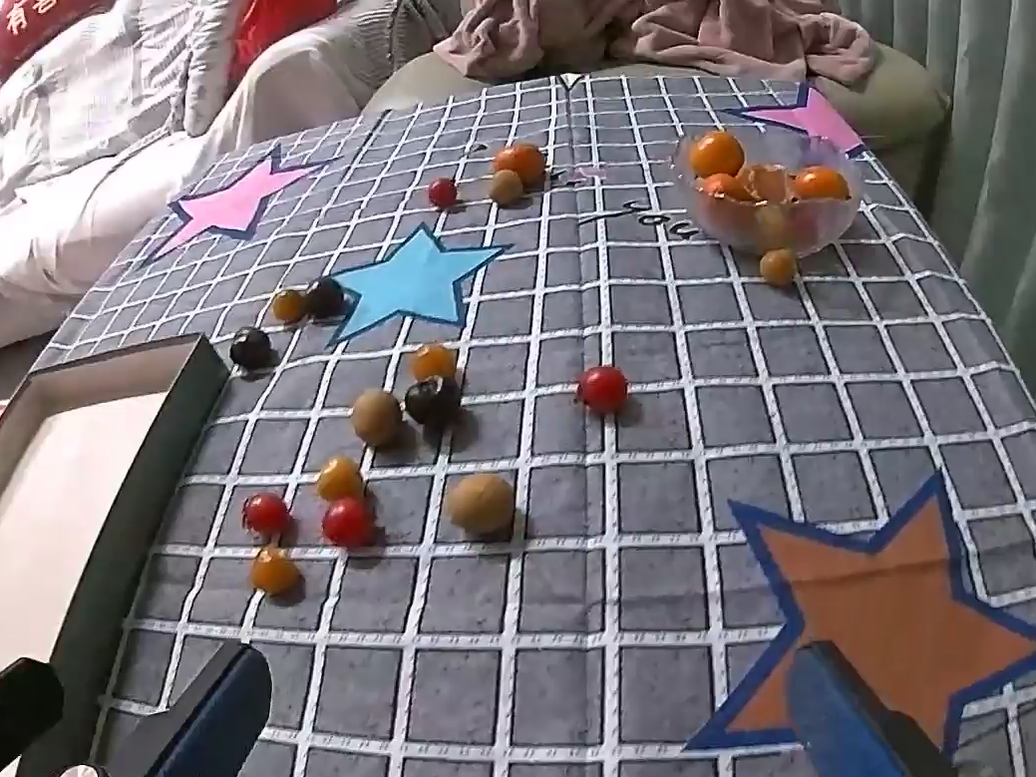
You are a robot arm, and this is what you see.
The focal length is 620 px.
Measure the width of the tan round fruit at (482,501) from the image. Reply in plain English.
About 2.8 centimetres across.
The pink blanket and the tan round fruit at (482,501): which one is nearer to the camera? Reply in plain English.
The tan round fruit is in front.
